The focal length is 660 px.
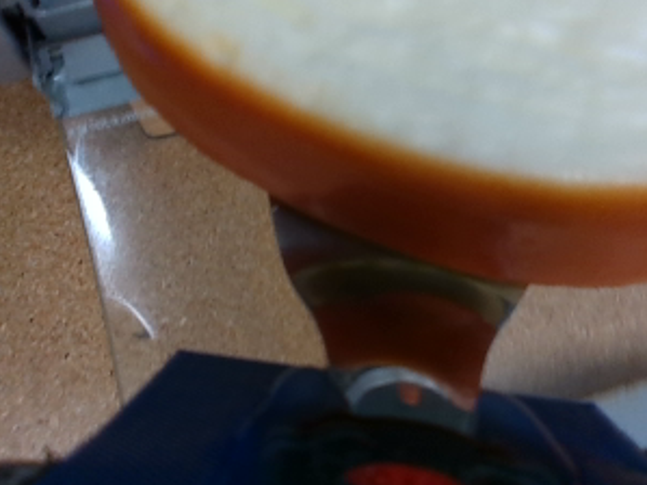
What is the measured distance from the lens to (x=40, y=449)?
9.94 inches

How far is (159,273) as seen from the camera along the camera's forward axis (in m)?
0.270

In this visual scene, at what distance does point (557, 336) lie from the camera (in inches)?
10.36

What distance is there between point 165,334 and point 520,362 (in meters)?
0.140

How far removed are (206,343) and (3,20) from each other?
13.3 cm

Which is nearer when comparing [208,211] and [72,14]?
[72,14]

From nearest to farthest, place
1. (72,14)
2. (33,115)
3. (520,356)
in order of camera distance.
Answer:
(72,14), (520,356), (33,115)

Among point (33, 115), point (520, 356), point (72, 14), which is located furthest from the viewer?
point (33, 115)

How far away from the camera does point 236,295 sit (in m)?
0.268

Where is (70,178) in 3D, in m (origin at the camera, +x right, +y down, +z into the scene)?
(-0.107, -0.027, 0.283)

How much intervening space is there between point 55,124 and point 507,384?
0.217 metres

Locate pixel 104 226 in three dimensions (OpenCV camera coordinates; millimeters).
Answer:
(-90, -7, 275)

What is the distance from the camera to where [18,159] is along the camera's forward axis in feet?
0.934

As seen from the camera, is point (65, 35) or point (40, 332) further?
point (40, 332)

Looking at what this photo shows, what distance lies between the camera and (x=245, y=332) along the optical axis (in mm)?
264

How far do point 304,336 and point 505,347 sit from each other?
8.0 cm

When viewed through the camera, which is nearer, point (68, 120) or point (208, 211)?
point (68, 120)

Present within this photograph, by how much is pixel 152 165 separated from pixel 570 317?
0.602 ft

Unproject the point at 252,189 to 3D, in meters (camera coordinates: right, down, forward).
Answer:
(-0.030, -0.022, 0.280)

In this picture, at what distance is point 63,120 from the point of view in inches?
8.52

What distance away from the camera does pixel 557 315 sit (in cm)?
26.5

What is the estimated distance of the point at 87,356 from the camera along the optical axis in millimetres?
262

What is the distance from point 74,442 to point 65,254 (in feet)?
0.243
